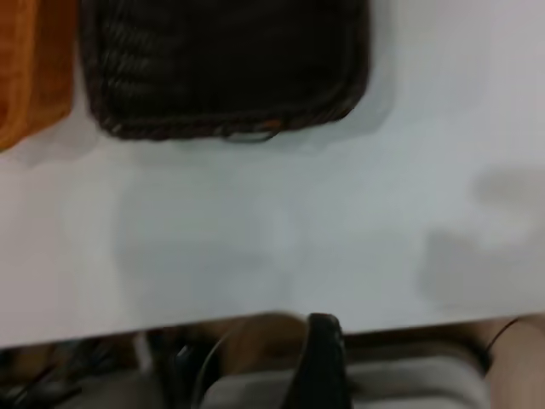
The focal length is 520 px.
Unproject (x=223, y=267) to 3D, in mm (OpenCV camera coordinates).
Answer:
(-39, 51, 449)

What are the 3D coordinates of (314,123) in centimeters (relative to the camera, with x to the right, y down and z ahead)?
(3.3, -5.9, 36.2)

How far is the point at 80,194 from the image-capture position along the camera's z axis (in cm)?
49.4

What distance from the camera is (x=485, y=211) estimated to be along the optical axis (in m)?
0.377

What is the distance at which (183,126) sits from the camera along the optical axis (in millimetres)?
389

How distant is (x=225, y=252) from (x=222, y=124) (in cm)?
12.3

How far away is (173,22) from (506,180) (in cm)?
29.0

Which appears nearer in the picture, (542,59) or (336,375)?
(336,375)

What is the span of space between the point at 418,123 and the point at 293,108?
9.9cm

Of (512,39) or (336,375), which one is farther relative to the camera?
(512,39)

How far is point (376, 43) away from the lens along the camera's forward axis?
0.397 m

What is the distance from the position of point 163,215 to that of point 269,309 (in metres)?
0.128

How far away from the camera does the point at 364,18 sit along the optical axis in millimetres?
344

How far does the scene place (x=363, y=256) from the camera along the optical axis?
408 millimetres

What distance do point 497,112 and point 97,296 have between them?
0.380 meters

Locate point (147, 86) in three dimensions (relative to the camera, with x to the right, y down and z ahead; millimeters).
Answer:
(-99, -101, 430)

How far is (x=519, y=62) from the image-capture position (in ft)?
1.200

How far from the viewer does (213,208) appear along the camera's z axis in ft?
1.473

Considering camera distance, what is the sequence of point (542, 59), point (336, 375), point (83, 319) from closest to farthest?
point (336, 375), point (542, 59), point (83, 319)

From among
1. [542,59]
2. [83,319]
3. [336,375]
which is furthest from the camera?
[83,319]

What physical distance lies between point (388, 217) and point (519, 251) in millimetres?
93

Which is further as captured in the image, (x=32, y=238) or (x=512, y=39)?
(x=32, y=238)

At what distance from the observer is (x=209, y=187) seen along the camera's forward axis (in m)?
0.450
